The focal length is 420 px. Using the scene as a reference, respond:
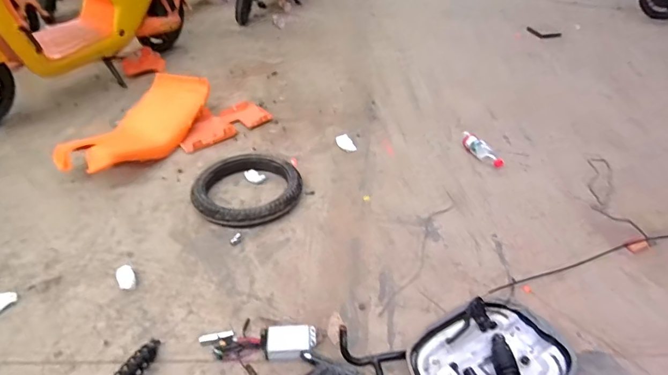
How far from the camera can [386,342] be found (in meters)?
1.00

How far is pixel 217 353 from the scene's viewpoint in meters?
0.96

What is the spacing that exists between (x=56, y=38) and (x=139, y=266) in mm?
1354

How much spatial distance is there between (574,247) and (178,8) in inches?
93.68

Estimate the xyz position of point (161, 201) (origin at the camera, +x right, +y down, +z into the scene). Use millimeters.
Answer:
(-588, 48, 1419)

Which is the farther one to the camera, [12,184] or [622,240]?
[12,184]

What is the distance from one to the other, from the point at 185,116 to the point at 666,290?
170.1 cm

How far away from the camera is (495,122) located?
1.88 metres

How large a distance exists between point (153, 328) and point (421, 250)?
75.2 centimetres

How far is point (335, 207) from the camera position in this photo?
4.552ft

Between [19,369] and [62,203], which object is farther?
[62,203]

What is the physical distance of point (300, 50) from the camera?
2639mm

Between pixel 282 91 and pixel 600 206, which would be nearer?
pixel 600 206

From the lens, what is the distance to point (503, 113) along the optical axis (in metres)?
1.92

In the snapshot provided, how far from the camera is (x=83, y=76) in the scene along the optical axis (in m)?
2.05

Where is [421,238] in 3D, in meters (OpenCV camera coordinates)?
(0.269, 0.155, 1.279)

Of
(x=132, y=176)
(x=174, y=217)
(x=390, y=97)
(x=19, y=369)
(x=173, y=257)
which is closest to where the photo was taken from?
(x=19, y=369)

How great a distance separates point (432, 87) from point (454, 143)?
0.50 meters

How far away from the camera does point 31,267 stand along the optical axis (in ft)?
3.83

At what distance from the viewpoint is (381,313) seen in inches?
41.93

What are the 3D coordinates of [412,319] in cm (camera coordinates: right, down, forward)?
(19.8, 33.4, 105.8)

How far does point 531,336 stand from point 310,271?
57.1 centimetres

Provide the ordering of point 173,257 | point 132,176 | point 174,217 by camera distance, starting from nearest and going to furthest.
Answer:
1. point 173,257
2. point 174,217
3. point 132,176
